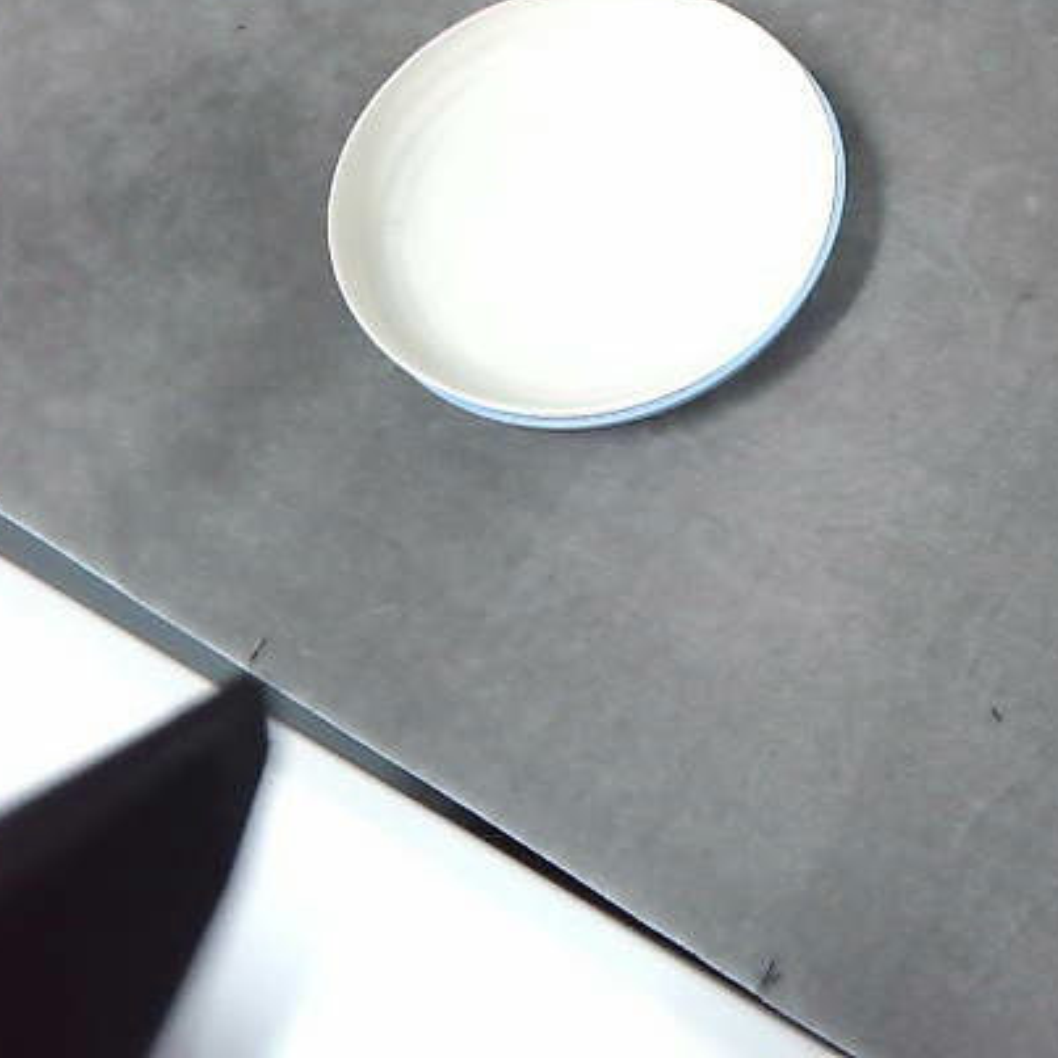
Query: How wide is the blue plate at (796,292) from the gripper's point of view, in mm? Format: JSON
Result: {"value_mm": 198}
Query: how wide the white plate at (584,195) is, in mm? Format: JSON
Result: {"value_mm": 197}
